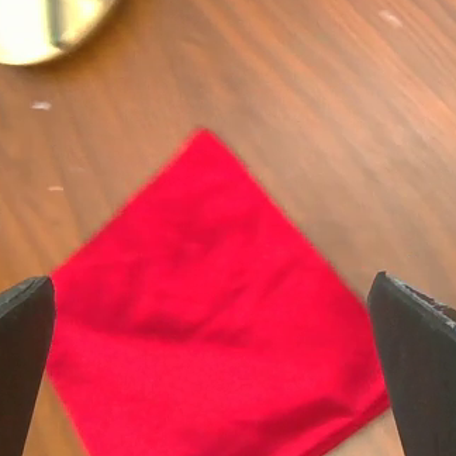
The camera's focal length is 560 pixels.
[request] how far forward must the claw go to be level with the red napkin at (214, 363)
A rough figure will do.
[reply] 4 inches.
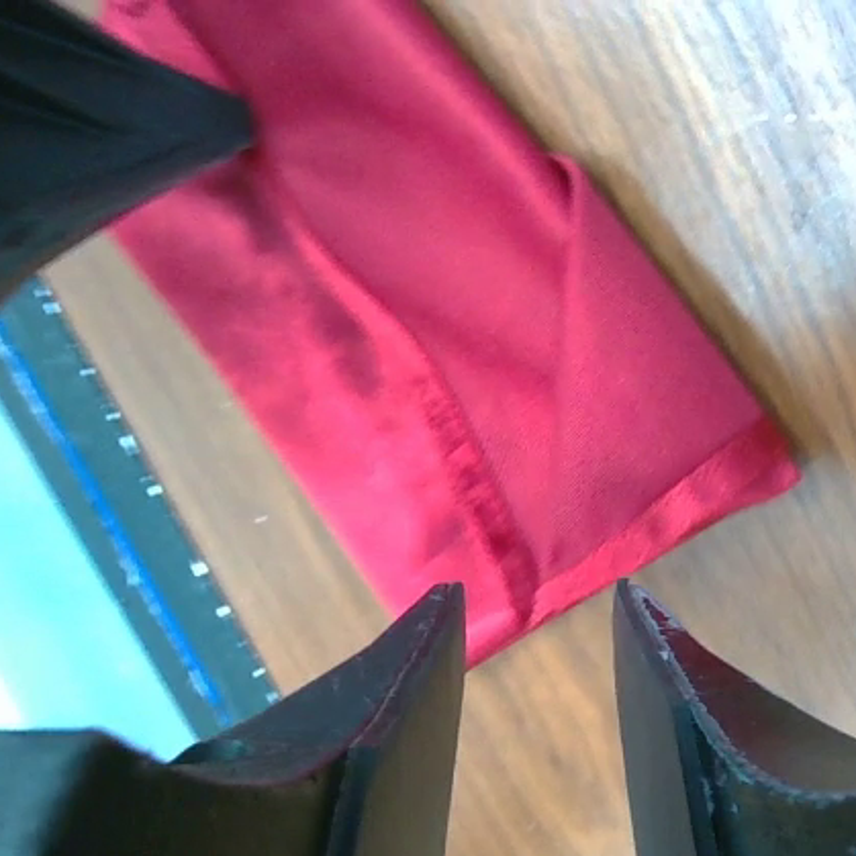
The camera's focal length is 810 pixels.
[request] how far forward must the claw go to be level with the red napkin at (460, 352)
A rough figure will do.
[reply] 3 inches.
